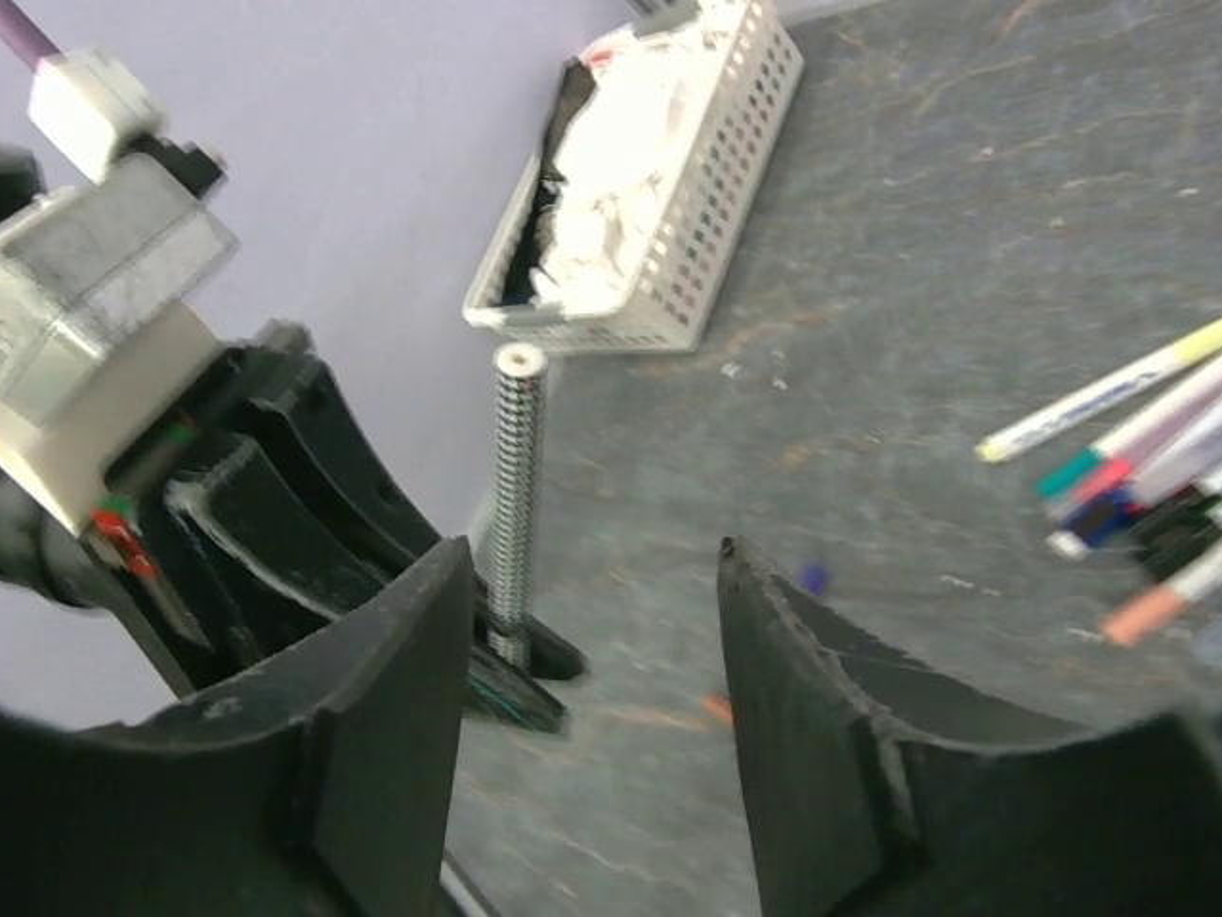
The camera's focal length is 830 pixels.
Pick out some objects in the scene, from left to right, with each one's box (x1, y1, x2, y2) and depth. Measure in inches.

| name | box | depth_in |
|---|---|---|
| white plastic basket | [462, 0, 804, 355] | 22.8 |
| white cloth | [533, 15, 724, 313] | 24.1 |

